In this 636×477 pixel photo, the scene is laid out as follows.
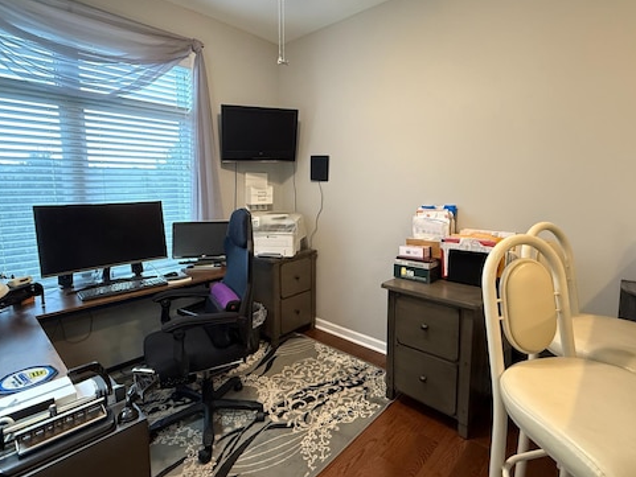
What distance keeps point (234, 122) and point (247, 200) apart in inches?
27.4

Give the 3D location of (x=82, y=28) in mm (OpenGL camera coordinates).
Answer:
(-1439, 1293, -2048)

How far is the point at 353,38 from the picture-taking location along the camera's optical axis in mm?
2627

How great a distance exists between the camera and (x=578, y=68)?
1.73m

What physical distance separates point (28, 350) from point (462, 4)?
2.87m

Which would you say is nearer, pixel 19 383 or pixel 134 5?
pixel 19 383

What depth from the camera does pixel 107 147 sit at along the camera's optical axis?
233 cm

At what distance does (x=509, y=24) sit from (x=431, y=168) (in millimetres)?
926

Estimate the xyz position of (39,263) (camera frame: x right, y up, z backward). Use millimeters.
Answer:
(-1653, -143, -2048)

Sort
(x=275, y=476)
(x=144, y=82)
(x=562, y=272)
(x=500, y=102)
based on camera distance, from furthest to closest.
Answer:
(x=144, y=82), (x=500, y=102), (x=275, y=476), (x=562, y=272)

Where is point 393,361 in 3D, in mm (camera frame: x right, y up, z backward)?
(454, -729, -2066)

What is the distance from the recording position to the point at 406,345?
78.4 inches

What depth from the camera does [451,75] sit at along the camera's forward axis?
2168 millimetres

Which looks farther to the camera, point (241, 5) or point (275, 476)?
point (241, 5)

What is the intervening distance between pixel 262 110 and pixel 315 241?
1242 millimetres

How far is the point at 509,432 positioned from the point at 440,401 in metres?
0.38

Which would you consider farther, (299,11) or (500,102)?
(299,11)

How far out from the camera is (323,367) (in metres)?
2.49

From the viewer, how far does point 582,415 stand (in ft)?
2.46

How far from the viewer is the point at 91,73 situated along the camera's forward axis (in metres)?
2.17

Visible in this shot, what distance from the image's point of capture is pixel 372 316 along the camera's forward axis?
2.80m

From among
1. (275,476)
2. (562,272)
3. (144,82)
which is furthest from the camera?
(144,82)

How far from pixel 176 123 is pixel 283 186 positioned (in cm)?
112
